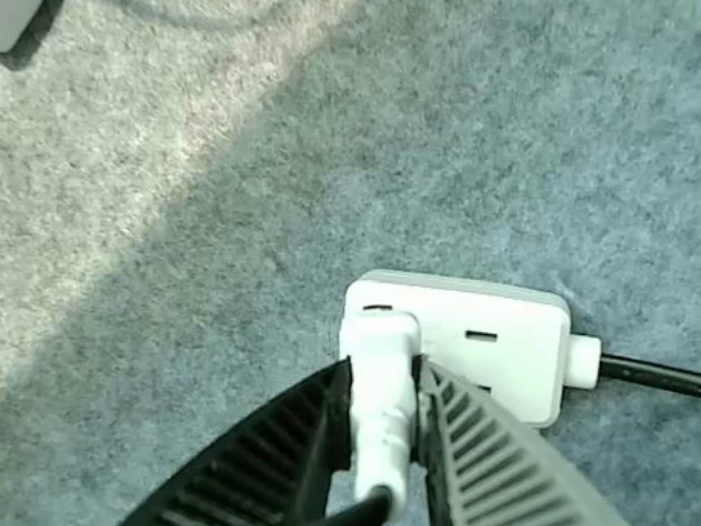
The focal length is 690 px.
- depth from camera for the white outlet socket at (494, 351)
- 15.9 centimetres.
- Where along the depth axis is the white two-prong plug at (380, 412), counting from the camera?
- 12.4 centimetres.
- In the actual world, the white outlet socket at (494, 351) is how far from the white two-prong plug at (380, 412)?
- 4.5 centimetres.
- In this picture, how far from the camera is point (518, 249)?
- 16.7 centimetres.
- What's the depth to point (119, 129)?
- 18.9 centimetres.
